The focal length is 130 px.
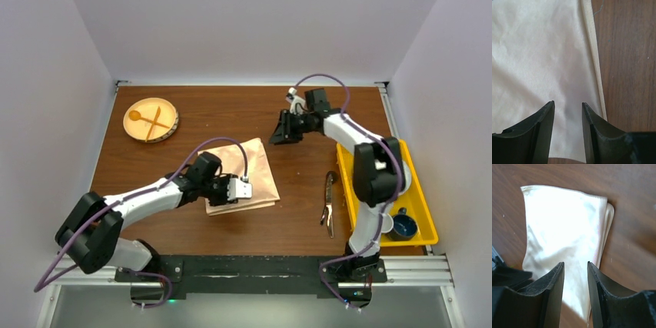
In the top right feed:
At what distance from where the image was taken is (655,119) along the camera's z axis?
0.169 m

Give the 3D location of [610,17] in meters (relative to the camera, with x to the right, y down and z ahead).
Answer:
(0.046, -0.083, 0.169)

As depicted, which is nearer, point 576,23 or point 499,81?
point 576,23

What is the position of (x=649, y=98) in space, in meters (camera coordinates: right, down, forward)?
(0.097, 0.021, 0.168)

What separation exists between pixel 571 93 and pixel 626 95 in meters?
0.073

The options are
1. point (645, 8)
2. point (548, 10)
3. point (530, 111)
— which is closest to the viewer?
point (645, 8)

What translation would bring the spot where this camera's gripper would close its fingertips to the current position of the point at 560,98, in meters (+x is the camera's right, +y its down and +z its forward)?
(-0.012, -0.002, 0.044)

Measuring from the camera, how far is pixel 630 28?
6.49 inches

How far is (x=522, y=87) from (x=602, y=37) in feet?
0.453

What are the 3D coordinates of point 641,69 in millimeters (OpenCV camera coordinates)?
(86, -15, 167)

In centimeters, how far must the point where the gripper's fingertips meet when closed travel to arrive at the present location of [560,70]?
5.9

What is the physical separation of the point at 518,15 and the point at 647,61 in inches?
7.39

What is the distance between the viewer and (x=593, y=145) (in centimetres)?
6.4

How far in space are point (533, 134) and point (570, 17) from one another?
0.158 meters

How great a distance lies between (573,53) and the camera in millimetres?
183

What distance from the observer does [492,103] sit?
0.220 metres

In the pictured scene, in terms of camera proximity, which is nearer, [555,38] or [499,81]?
[555,38]

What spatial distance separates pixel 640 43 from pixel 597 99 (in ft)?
0.295

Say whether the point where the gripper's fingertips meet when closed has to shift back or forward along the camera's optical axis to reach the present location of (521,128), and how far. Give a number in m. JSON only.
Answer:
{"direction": "back", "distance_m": 0.072}

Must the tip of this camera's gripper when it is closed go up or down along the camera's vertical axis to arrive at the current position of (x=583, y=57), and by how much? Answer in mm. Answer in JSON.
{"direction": "up", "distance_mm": 59}

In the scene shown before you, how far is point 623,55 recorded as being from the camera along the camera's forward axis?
0.170m

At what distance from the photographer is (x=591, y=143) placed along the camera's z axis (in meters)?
0.070

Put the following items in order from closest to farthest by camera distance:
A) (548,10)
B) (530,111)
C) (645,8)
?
(645,8)
(548,10)
(530,111)

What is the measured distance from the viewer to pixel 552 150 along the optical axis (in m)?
0.204

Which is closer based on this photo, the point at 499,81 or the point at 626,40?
the point at 626,40

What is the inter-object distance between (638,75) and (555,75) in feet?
0.363

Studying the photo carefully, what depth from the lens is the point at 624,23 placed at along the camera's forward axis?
166 millimetres
